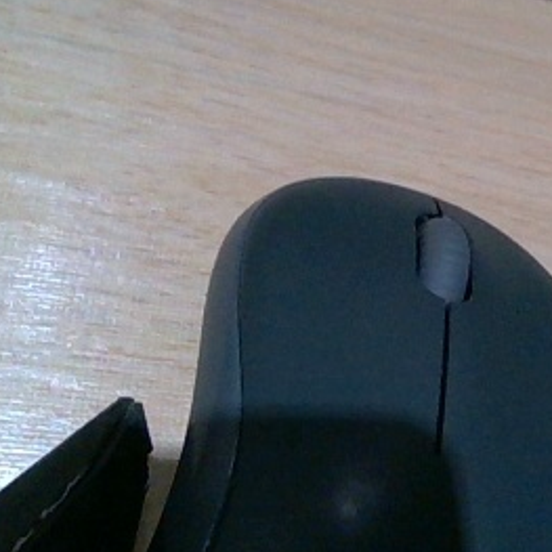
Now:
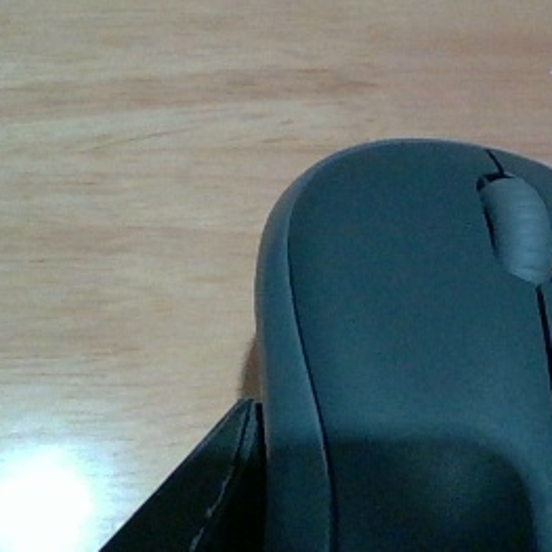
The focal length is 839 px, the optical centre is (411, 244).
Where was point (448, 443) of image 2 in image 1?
moved
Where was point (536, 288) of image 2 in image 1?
moved
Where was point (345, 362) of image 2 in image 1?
moved
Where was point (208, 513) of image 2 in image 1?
on the gripper
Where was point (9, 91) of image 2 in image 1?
out of view
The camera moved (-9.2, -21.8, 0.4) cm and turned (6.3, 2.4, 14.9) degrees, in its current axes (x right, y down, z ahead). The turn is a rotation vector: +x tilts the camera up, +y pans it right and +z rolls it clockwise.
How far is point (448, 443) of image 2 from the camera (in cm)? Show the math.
Same point in image 1: it moved, so can't triangulate
Estimated depth: about 8.2 cm
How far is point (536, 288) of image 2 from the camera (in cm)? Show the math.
Same point in image 1: it moved, so can't triangulate
Estimated depth: about 9.6 cm
